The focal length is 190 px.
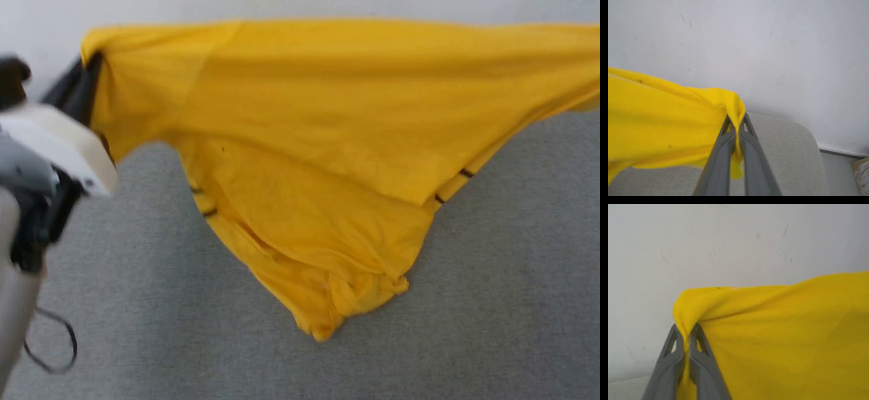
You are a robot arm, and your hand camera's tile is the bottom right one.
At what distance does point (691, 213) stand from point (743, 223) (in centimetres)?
10.6

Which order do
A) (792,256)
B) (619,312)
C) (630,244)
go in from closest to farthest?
(630,244) → (619,312) → (792,256)

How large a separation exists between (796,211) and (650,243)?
0.976 ft

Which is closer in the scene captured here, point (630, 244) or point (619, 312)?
point (630, 244)

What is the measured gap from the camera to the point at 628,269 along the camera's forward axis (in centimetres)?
34.7

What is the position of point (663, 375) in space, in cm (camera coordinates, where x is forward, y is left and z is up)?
(6.6, 2.7, -2.7)

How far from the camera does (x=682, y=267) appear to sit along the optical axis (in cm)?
38.6

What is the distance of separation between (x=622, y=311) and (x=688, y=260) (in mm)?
196

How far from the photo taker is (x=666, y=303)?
417 millimetres

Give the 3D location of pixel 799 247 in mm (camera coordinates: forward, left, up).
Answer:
(458, -131, 121)

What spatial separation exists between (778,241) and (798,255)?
6.6 cm

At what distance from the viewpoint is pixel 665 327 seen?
1.488 ft

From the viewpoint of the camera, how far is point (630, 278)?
35.7 centimetres

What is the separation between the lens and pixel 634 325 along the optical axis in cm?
42.0

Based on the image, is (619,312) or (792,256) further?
(792,256)

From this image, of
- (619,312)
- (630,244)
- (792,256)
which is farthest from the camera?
(792,256)

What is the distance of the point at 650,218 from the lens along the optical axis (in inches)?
12.34

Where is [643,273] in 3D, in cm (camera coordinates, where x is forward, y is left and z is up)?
(36.2, 19.7, 5.9)

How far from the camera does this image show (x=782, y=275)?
1.590 ft

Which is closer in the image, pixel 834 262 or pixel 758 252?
pixel 758 252

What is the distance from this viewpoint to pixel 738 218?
37.3 cm

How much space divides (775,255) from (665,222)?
248 millimetres
